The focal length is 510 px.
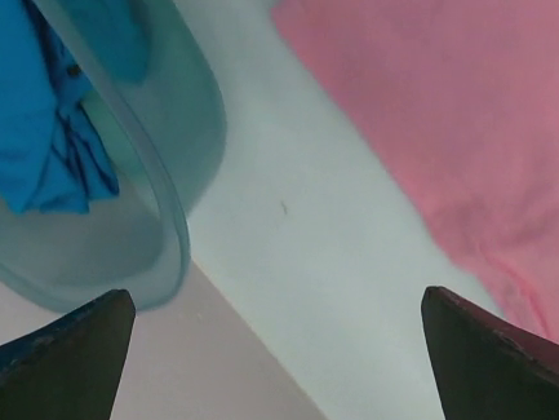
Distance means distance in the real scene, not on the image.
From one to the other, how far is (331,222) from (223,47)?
96 mm

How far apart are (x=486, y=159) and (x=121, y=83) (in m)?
0.175

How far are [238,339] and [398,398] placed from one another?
131 mm

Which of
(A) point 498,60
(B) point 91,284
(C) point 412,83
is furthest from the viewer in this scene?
(B) point 91,284

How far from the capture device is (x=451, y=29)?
0.165m

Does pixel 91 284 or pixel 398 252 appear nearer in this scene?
pixel 398 252

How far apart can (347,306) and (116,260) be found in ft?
0.474

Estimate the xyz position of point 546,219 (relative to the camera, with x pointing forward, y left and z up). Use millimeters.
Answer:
(186, -99, -3)

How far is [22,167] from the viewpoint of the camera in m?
0.296

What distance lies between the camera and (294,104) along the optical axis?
217mm

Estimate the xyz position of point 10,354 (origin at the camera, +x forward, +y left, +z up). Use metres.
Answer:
(0.093, 0.050, -0.027)

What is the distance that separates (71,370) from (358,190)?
6.01 inches

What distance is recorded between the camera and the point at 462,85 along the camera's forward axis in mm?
174

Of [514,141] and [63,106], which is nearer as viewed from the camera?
[514,141]

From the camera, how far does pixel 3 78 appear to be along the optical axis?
243 millimetres

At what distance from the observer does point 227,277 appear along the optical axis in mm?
335

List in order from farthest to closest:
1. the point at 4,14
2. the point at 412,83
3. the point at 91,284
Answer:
the point at 91,284, the point at 4,14, the point at 412,83

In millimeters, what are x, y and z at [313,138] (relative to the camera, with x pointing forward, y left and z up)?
(224, -15, 31)

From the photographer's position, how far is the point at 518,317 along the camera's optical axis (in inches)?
8.75

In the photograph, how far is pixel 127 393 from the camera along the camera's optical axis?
37.3 cm

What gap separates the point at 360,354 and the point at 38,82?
0.232 metres

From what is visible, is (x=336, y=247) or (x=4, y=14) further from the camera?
(x=336, y=247)

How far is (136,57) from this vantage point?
0.757 ft
